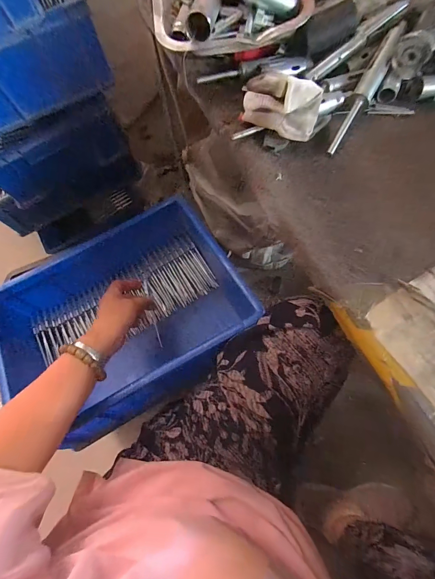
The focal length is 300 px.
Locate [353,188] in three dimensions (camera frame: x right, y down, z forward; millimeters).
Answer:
(152, -113, 336)

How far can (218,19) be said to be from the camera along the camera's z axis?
36.5 centimetres

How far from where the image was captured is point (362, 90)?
0.354 metres

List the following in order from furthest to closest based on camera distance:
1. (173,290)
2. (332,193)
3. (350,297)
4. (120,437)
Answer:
1. (120,437)
2. (173,290)
3. (332,193)
4. (350,297)

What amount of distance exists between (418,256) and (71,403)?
43.5cm

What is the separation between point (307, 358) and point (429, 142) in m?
0.295

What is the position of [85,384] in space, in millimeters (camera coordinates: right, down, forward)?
(-173, 125, 393)

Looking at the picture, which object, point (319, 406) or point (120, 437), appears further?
point (120, 437)

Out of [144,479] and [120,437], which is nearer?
[144,479]

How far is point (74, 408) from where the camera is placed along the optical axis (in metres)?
0.383

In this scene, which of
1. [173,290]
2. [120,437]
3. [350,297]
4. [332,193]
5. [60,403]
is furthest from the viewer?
[120,437]

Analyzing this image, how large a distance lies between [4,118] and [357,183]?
25.41 inches

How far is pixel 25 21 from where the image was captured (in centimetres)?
47.0

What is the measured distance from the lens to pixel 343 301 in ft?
0.955

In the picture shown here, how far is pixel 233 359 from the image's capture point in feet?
1.397

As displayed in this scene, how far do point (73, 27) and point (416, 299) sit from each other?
0.682m

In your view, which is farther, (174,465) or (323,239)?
(174,465)

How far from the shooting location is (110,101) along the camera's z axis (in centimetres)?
65.1

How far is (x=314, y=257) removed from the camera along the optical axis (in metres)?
0.308

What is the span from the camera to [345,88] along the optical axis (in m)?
0.362

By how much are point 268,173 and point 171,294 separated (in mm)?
353

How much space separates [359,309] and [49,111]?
0.684m

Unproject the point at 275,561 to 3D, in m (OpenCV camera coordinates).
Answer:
(0.057, 0.269, 0.298)
